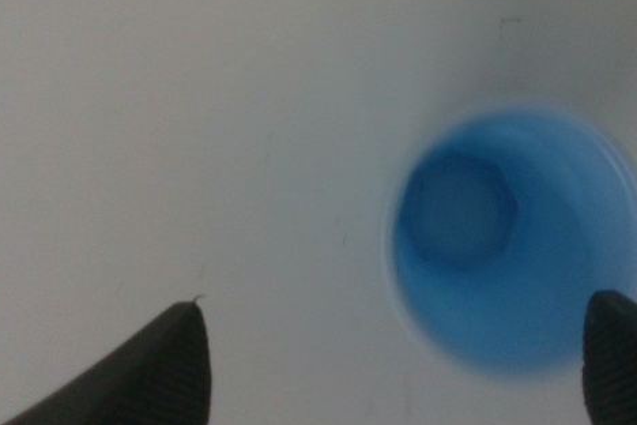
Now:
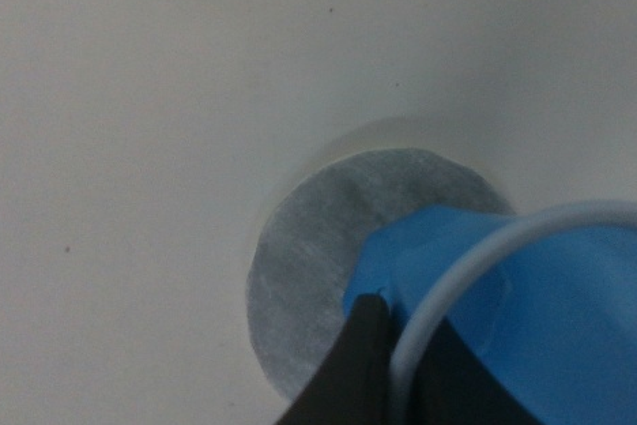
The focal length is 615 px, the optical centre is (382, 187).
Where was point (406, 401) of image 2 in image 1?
on the gripper
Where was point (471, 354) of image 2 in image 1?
on the gripper
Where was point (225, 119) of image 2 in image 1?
out of view
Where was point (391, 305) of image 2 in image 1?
on the gripper
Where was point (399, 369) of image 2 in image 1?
on the gripper
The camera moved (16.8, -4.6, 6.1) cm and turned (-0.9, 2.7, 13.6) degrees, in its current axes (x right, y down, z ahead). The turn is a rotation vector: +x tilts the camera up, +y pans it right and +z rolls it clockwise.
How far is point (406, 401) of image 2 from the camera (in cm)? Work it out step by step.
Same point in image 1: it moves with the camera, so can't triangulate
Depth by eye ≈ 9.2 cm
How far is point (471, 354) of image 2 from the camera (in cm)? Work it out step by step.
Same point in image 1: it moves with the camera, so can't triangulate
Depth by eye ≈ 9.2 cm
